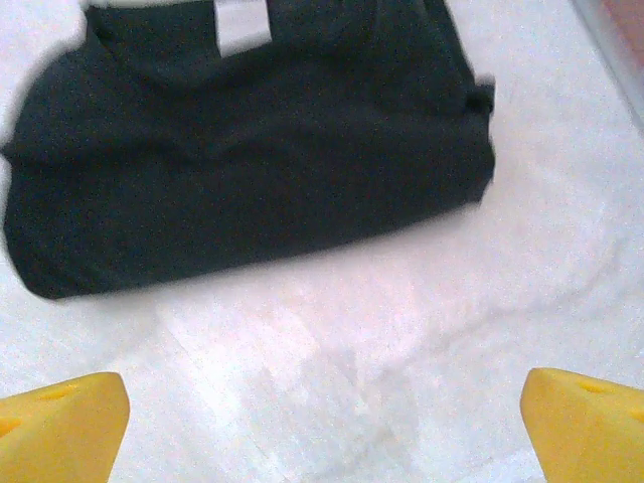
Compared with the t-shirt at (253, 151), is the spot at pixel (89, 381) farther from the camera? No
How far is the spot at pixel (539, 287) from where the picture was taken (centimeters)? 21.9 centimeters
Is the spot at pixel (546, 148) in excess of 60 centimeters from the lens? No
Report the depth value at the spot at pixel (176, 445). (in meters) 0.200 meters
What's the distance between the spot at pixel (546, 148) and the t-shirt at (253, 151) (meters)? 0.183 meters
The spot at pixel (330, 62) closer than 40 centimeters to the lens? Yes
